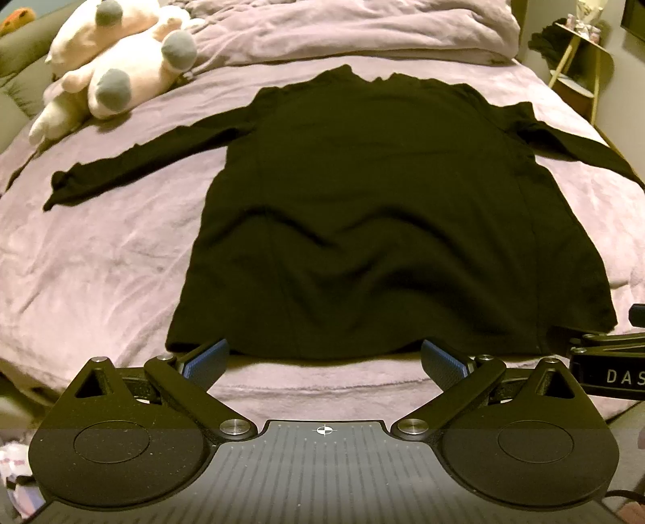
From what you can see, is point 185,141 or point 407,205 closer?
point 407,205

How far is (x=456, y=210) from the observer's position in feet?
0.945

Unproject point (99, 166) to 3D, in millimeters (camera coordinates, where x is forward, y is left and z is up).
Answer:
(389, 386, 173)

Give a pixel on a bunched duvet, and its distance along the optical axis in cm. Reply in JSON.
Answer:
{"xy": [355, 28], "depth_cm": 59.6}

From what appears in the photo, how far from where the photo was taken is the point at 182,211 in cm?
31.7

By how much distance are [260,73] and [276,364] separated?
0.641 m

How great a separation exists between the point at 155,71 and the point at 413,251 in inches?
28.83

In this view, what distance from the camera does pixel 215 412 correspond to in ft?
0.208

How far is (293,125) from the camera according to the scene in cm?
39.3

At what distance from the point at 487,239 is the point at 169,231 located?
339 millimetres

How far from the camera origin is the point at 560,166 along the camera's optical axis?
34.4 cm

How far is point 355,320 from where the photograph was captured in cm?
24.0

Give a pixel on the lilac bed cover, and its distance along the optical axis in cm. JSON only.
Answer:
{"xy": [93, 265], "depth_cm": 28.7}

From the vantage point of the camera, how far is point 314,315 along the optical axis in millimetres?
244

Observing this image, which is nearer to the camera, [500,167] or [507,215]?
[507,215]

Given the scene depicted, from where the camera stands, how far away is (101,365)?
0.237ft

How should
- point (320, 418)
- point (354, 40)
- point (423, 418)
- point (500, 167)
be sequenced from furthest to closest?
point (354, 40)
point (500, 167)
point (320, 418)
point (423, 418)

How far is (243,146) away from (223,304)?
0.229m

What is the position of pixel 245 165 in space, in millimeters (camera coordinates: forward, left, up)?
(336, 95, 121)
